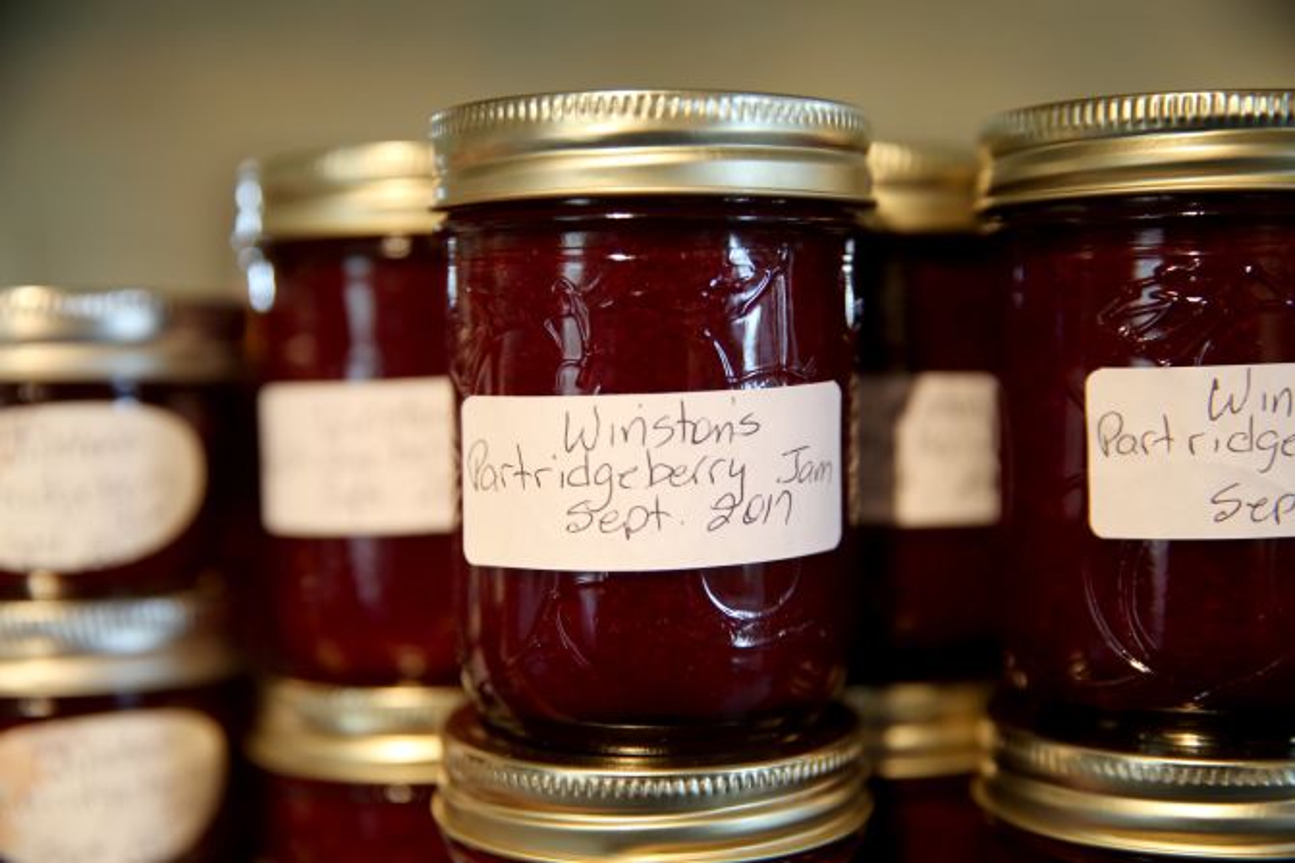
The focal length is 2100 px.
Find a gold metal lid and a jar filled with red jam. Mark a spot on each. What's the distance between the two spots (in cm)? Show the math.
Gold metal lid: at (651, 147), depth ≈ 33.0 cm
Jar filled with red jam: at (653, 404), depth ≈ 33.1 cm
Offset across the image ≈ 4.0 cm
Depth offset = 33.1 − 33.0 = 0.1 cm
Total distance = √(offset across the image² + depth offset²) = √(4.0² + 0.1²) = 4.0 cm
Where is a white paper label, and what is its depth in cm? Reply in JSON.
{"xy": [653, 479], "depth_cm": 33.2}
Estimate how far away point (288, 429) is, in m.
0.411
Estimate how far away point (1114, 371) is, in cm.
33.9
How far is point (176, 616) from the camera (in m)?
0.433
